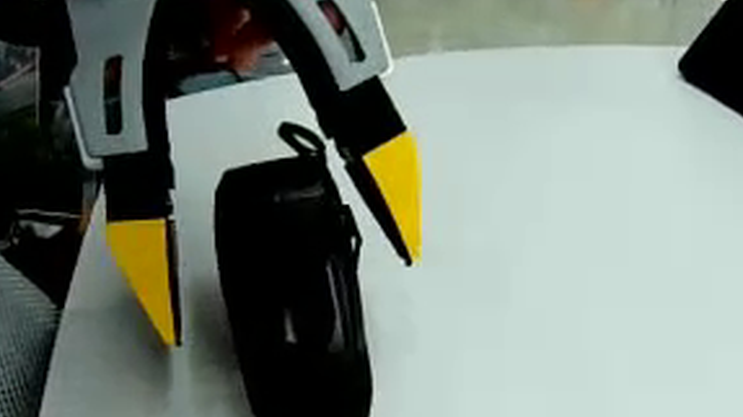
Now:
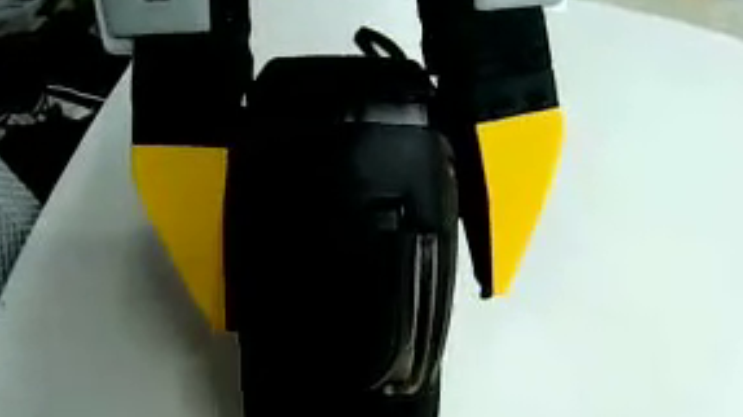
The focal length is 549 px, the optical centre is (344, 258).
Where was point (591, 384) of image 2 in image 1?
[498, 339]
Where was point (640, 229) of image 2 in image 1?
[524, 224]
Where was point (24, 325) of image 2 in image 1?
[75, 389]
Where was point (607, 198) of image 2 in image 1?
[495, 208]
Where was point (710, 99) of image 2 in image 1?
[584, 106]
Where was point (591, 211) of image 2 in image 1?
[483, 221]
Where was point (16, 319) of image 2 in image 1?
[68, 387]
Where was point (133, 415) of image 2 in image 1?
out of view
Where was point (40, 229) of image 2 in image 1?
[68, 321]
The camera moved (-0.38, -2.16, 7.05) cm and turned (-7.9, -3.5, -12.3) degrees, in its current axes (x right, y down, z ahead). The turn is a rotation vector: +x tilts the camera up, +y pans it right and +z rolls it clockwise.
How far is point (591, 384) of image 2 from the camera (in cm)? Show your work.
Same point in image 1: (498, 339)
Lens distortion: too large to triangulate
Depth ≈ 16.0 cm
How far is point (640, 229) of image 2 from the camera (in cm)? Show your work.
Same point in image 1: (524, 224)
Lens distortion: too large to triangulate
Depth ≈ 21.0 cm
